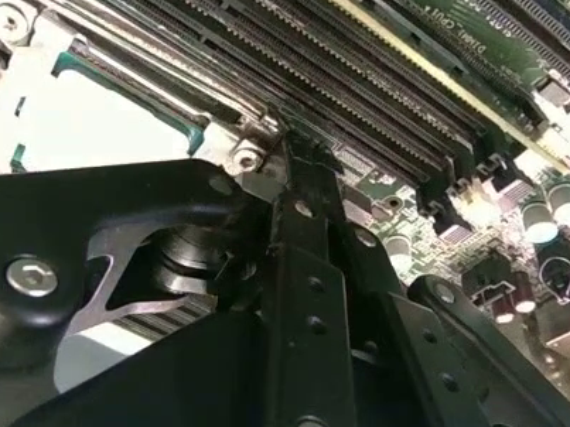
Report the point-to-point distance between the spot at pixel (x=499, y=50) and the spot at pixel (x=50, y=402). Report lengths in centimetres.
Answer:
12.0
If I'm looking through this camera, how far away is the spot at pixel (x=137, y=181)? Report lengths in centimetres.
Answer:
9.7
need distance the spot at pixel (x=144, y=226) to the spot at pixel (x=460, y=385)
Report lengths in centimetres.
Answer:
5.5
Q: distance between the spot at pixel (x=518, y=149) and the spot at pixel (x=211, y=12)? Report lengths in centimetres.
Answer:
8.1
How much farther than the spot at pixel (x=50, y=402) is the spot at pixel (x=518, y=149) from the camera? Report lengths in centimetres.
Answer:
7.7
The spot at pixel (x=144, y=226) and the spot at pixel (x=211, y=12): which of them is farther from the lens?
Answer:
spot at pixel (x=211, y=12)
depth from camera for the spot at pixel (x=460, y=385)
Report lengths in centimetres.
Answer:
8.4
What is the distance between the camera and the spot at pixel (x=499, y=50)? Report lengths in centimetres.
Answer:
13.2
